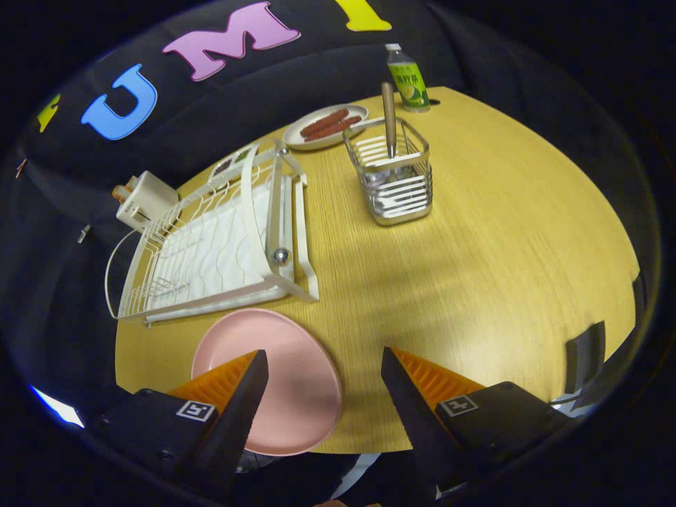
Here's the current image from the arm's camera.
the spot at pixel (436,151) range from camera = 29 cm
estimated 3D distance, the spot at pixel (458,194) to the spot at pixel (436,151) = 10 cm
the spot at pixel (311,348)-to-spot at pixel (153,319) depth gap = 11 cm
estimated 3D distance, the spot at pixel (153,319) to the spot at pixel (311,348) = 35 cm
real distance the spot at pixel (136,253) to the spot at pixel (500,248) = 61 cm
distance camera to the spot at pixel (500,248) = 19 cm
